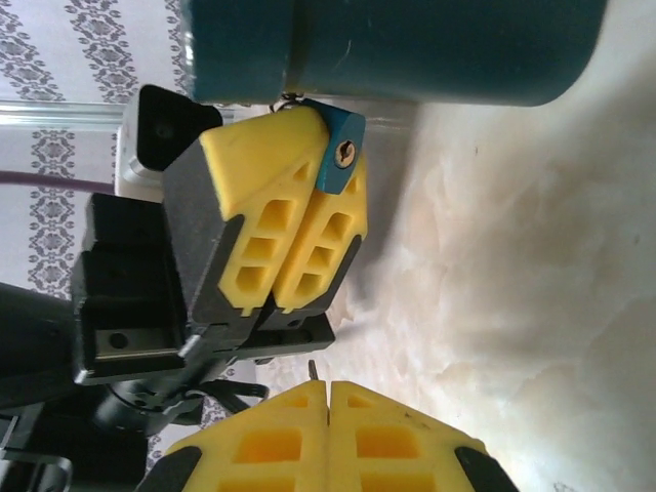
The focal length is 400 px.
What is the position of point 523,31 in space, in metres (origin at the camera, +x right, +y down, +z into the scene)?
(0.035, -0.039, 0.072)

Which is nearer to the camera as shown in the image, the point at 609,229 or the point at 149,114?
the point at 609,229

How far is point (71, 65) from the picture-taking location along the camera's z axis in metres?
0.66

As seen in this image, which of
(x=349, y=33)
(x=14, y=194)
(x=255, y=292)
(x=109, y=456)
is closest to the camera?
(x=349, y=33)

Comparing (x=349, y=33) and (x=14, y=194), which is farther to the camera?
(x=14, y=194)

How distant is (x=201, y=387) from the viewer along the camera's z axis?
7.03 inches

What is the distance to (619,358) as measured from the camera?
2.97 inches

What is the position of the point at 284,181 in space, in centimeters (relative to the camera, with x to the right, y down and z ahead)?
(-1.2, -1.9, 11.4)

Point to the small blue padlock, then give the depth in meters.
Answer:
(342,156), 0.121 meters

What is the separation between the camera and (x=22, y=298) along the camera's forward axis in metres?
0.18

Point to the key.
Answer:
[311,367]

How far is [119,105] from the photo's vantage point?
0.78 metres

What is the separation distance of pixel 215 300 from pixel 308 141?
5.5 centimetres

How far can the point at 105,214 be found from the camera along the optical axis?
15.0 cm

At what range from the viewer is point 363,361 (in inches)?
8.05

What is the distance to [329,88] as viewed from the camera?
0.07m

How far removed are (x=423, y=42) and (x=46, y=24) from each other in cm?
72.8

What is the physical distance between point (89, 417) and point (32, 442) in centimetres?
2.5

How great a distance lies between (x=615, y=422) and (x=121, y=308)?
0.14 meters
